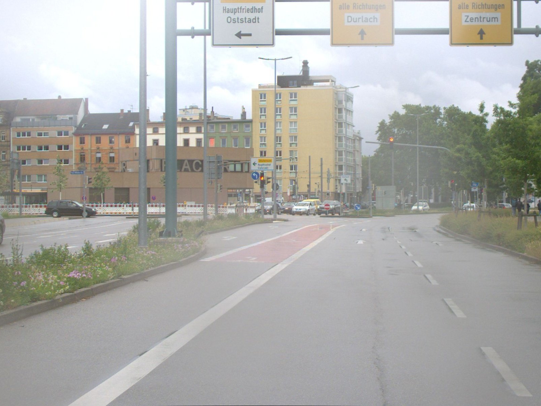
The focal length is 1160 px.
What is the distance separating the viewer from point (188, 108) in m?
32.1

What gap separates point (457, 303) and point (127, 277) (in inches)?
211

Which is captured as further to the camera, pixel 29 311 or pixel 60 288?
pixel 60 288

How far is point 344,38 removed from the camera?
3178cm

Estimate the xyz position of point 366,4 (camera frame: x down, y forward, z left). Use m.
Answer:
(-5.39, 31.74, -2.63)

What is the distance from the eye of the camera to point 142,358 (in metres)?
10.4

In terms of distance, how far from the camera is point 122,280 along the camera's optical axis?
706 inches

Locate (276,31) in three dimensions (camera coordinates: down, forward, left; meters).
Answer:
(-4.69, 31.82, -0.16)

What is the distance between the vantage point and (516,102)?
1521 inches

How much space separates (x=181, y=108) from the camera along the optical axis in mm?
31963

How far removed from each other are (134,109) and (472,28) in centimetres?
953

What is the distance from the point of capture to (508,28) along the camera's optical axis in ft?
104

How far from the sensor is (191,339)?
1170 cm

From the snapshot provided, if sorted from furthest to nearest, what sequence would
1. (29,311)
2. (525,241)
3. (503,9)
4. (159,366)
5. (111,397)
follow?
(525,241)
(503,9)
(29,311)
(159,366)
(111,397)

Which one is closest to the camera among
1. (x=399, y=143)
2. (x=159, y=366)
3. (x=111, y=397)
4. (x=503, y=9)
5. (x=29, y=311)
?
(x=111, y=397)

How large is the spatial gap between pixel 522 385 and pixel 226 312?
227 inches

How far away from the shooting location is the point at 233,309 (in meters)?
15.0

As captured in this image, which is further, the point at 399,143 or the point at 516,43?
the point at 399,143

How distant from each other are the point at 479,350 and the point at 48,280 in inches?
251

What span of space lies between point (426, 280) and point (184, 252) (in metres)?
6.23

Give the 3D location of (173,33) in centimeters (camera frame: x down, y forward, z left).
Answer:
(-463, 3190, 266)

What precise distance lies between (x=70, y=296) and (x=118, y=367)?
5.35 meters

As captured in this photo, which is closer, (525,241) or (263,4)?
(263,4)
